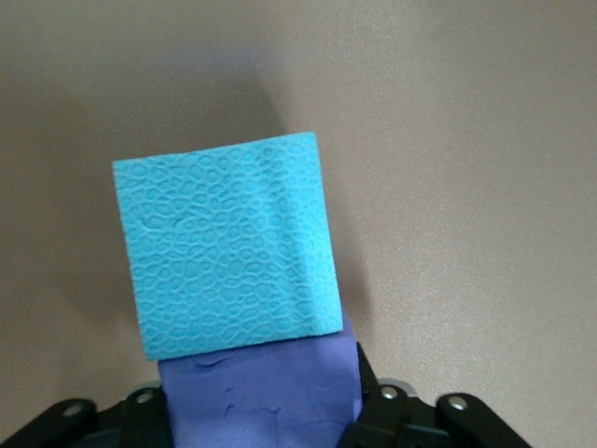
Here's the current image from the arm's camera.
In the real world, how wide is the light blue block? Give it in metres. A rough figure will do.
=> 0.06 m
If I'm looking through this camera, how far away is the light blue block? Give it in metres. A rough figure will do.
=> 0.10 m
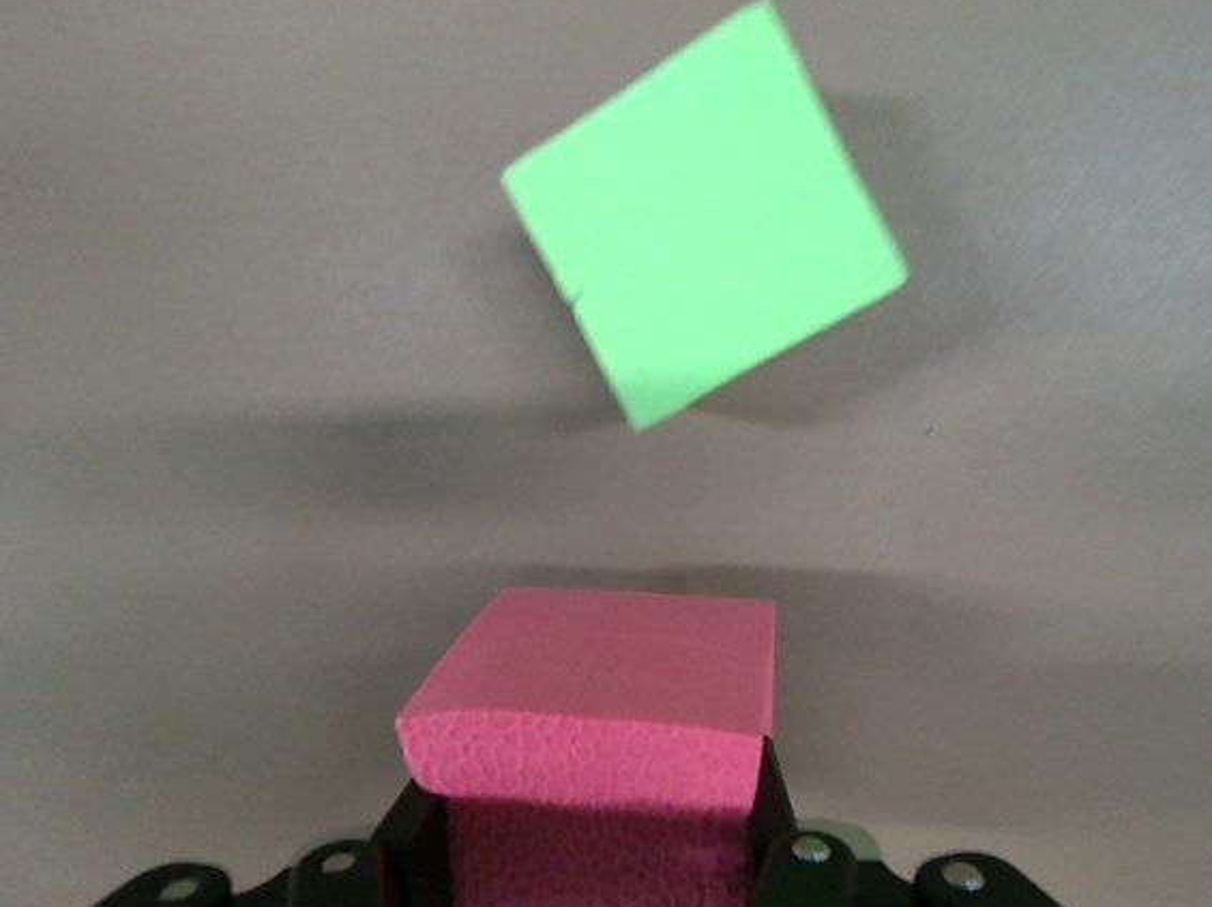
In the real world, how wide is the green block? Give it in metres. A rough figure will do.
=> 0.06 m
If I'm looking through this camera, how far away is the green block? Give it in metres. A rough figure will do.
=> 0.16 m
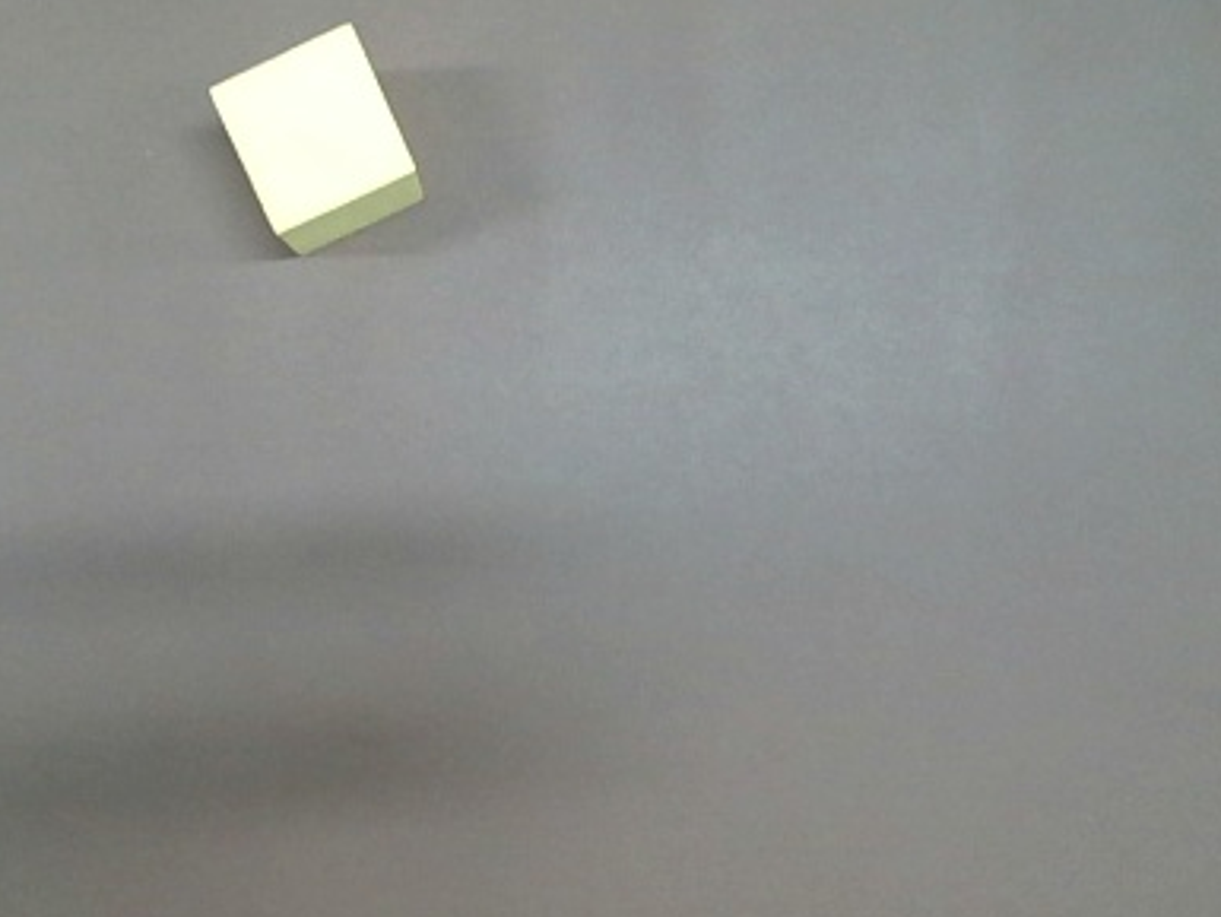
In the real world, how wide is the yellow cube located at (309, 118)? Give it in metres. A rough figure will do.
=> 0.06 m
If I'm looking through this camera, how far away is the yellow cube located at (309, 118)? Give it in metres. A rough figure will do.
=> 0.47 m
